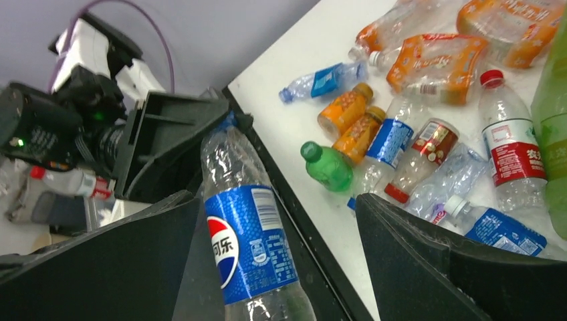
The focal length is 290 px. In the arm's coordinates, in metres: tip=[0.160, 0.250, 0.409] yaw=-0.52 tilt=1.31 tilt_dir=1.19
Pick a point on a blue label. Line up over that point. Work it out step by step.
Blue label: pixel (251, 247)
Going straight down, the gripper lands at: (394, 256)
Offset right in the image ≈ -0.046 m
Offset up in the image ≈ -0.019 m (measured in the arm's xy plane; from this camera angle, the point appears above the landing spot)
Image right, in the arm's axes = (cos(yaw), sin(yaw)) = (cos(-0.52), sin(-0.52)) = (0.868, -0.497)
Image up, in the arm's axes = (-sin(yaw), cos(yaw)) = (0.497, 0.868)
Move = offset right · image right + offset up · image up = -0.046 · (0.868, -0.497) + (-0.019) · (0.497, 0.868) = (-0.049, 0.006) m
Goal = tip + move = (0.160, 0.250) + (-0.049, 0.006) = (0.111, 0.256) m
Length of the move = √((-0.049)² + 0.006²) = 0.049 m
Lined up before the move (within 0.02 m)? 0.049 ≥ 0.02, so no
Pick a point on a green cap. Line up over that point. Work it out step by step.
Green cap: pixel (311, 150)
Going straight down, the gripper lands at: (394, 256)
Offset right in the image ≈ -0.075 m
Offset up in the image ≈ 0.143 m
Image right, in the arm's axes = (cos(yaw), sin(yaw)) = (cos(-0.52), sin(-0.52)) = (0.868, -0.497)
Image up, in the arm's axes = (-sin(yaw), cos(yaw)) = (0.497, 0.868)
Move = offset right · image right + offset up · image up = -0.075 · (0.868, -0.497) + 0.143 · (0.497, 0.868) = (0.006, 0.161) m
Goal = tip + move = (0.160, 0.250) + (0.006, 0.161) = (0.166, 0.411) m
Length of the move = √(0.006² + 0.161²) = 0.161 m
Lined up before the move (within 0.02 m)? 0.161 ≥ 0.02, so no
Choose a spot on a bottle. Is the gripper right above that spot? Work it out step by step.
Bottle: pixel (509, 135)
Going straight down, the gripper lands at: (394, 256)
Offset right in the image ≈ 0.186 m
Offset up in the image ≈ 0.150 m
Image right, in the arm's axes = (cos(yaw), sin(yaw)) = (cos(-0.52), sin(-0.52)) = (0.868, -0.497)
Image up, in the arm's axes = (-sin(yaw), cos(yaw)) = (0.497, 0.868)
Move = offset right · image right + offset up · image up = 0.186 · (0.868, -0.497) + 0.150 · (0.497, 0.868) = (0.236, 0.038) m
Goal = tip + move = (0.160, 0.250) + (0.236, 0.038) = (0.396, 0.288) m
Length of the move = √(0.236² + 0.038²) = 0.239 m
Lined up (within 0.02 m)? 0.239 ≥ 0.02, so no
